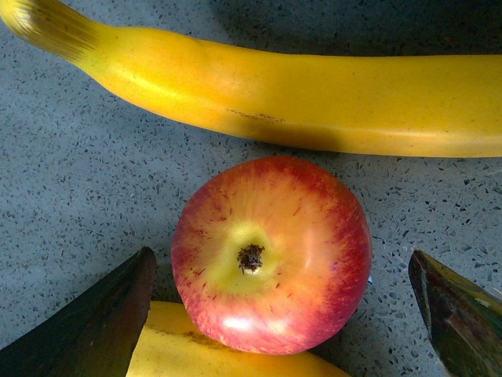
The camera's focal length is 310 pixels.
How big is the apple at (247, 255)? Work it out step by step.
Physical size ≈ 6.4 cm
Opposite edges: (172, 255), (371, 255)
Size in the image = 371 − 172 = 199 px
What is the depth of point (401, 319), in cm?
13.3
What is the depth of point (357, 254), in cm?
9.2
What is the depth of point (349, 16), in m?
0.161
